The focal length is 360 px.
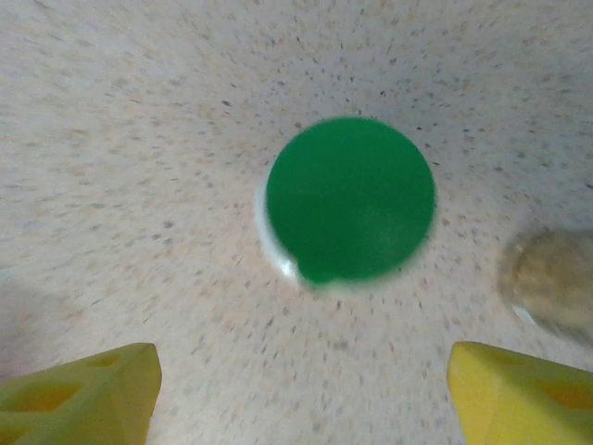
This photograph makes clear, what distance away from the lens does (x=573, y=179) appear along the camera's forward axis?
192mm

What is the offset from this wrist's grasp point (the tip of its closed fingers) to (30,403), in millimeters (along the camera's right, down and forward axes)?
(-53, 0, -24)

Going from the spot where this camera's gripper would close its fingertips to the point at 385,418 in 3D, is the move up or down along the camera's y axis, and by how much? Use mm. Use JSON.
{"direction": "down", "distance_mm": 65}

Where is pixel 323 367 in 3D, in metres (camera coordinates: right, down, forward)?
(0.013, 0.073, 0.187)

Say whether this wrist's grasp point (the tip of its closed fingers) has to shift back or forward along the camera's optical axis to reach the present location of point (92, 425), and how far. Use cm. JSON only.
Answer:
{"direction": "back", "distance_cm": 2.8}

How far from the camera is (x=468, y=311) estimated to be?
7.44 inches

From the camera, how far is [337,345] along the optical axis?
0.187 m

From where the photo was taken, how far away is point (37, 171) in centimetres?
18.8

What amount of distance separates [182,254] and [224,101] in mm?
83

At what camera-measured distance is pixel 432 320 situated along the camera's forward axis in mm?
189

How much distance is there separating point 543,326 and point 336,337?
0.311 ft

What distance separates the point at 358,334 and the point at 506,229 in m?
0.096

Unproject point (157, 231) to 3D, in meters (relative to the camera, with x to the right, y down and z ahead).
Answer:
(-0.073, 0.003, 0.188)

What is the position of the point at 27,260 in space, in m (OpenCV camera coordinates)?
(-0.140, 0.018, 0.186)

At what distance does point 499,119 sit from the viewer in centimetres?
19.2

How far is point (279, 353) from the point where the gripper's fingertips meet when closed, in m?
0.100

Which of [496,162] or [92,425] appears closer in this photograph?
[92,425]

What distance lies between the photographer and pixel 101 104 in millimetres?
189

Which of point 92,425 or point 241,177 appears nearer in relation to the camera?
point 92,425

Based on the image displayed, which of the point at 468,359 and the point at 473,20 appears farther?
the point at 473,20

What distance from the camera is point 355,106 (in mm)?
191

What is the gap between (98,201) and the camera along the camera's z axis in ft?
0.616

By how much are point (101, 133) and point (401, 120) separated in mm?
158

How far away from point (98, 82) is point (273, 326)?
0.518ft

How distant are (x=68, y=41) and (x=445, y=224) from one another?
221 millimetres
